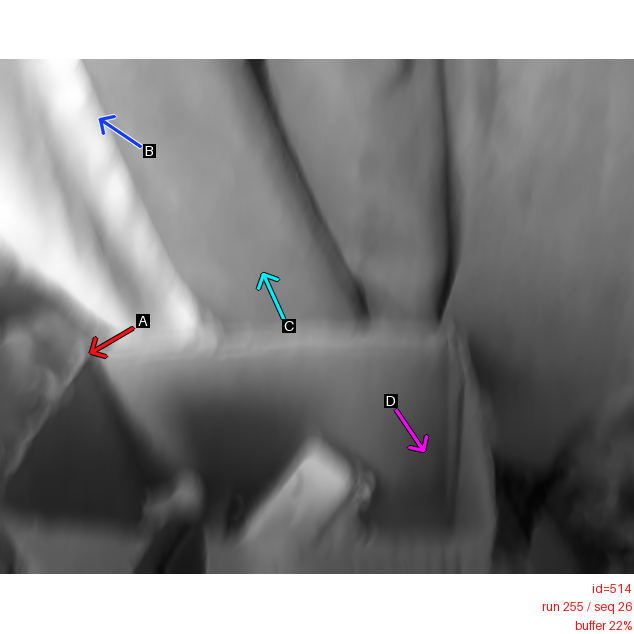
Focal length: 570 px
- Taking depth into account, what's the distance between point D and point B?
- The straight-line distance between point D and point B is 31 centimeters.
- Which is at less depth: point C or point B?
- Point C and point B differ in depth, and the closer of them is point C.
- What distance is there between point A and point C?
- Taking depth into account, point A and point C are 13 centimeters apart.
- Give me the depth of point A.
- Point A appears at a camera distance of 34 centimeters.
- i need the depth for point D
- Measured from the camera, point D is 36 centimeters away.
